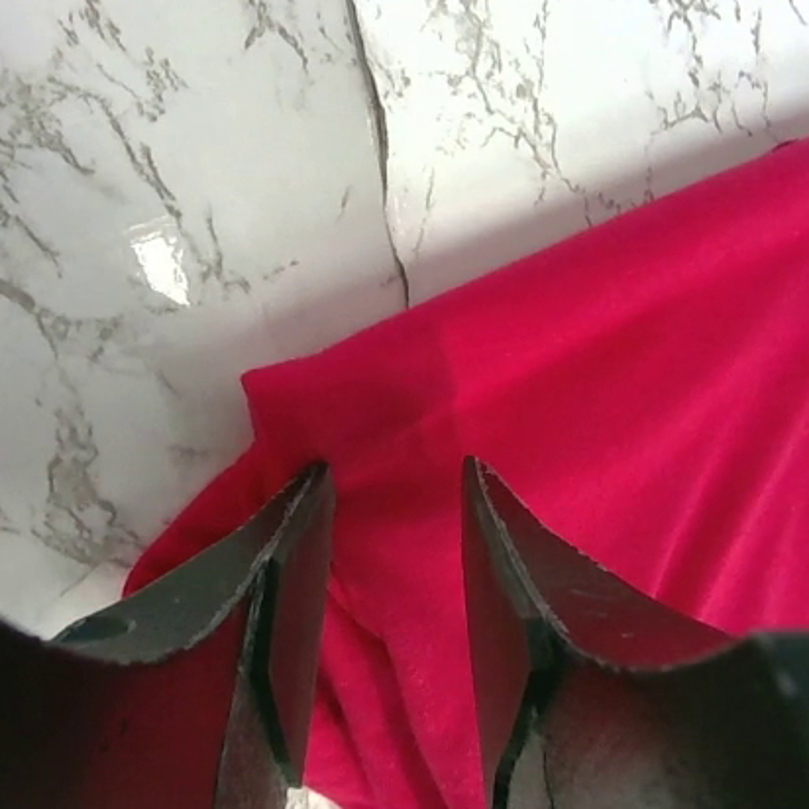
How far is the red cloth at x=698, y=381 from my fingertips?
About 96 mm straight-line.

